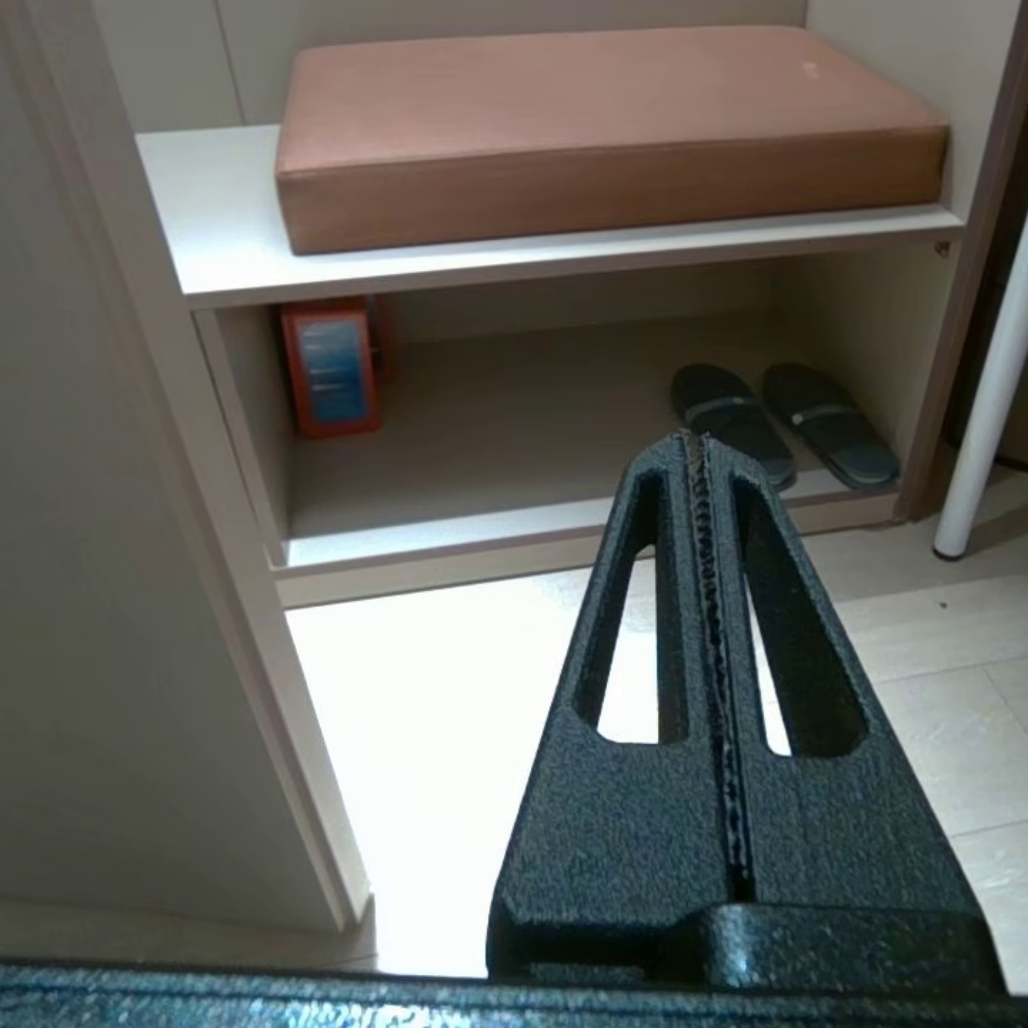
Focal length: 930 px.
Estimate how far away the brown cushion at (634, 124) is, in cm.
99.3
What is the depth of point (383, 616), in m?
1.125
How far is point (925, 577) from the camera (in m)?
1.193
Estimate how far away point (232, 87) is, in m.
1.221
